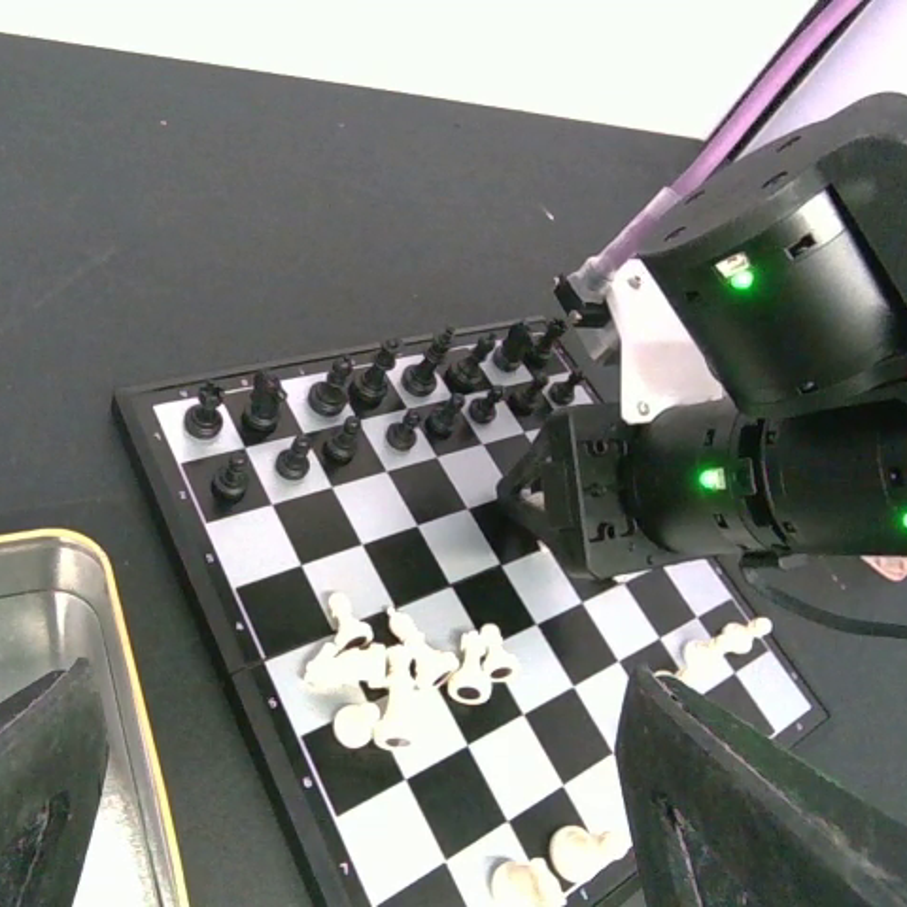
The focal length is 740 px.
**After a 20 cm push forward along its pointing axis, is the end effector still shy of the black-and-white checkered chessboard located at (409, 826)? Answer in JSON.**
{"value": false}

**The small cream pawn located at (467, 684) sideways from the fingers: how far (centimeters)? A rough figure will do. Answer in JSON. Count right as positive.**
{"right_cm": 4}

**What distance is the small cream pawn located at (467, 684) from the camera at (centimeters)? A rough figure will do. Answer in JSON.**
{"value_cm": 30}

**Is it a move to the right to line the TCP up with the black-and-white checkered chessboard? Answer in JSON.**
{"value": true}

